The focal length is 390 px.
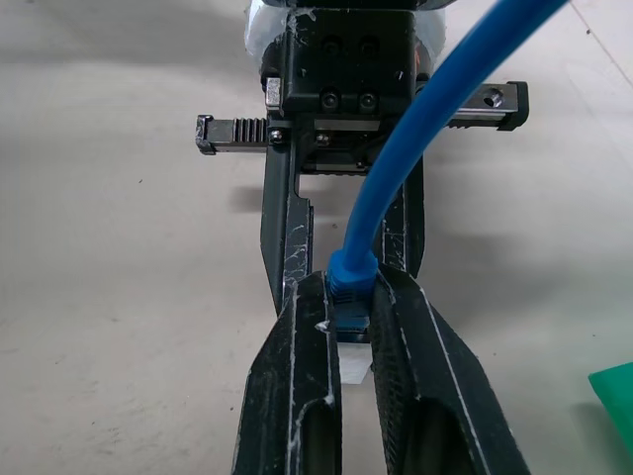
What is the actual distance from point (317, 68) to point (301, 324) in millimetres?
67

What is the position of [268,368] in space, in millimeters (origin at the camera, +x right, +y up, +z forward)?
(-7, -22, 65)

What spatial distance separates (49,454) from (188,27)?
20.4 cm

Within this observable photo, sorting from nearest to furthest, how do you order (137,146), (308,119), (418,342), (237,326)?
(418,342) → (308,119) → (237,326) → (137,146)

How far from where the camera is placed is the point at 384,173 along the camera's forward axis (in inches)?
2.57

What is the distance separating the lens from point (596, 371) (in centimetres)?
13.2

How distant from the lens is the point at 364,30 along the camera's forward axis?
0.10 metres

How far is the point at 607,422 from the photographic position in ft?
0.41

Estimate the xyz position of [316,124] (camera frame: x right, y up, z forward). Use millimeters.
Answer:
(1, 32, 111)

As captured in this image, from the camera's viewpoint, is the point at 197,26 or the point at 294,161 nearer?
the point at 294,161

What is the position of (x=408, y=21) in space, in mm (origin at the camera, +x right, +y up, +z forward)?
(25, 56, 101)

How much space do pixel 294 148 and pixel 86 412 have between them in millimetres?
104

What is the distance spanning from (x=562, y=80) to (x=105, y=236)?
0.24 m

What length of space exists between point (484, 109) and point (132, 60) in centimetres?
17.2

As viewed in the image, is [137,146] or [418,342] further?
[137,146]

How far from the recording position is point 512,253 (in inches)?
6.02

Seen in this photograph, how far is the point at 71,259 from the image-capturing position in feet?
0.47

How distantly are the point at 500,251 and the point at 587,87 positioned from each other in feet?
0.41

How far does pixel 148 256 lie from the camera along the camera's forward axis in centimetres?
14.6

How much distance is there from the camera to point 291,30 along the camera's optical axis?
0.10 meters

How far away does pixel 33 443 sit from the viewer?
0.12 metres

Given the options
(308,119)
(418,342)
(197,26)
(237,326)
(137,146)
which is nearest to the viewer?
(418,342)
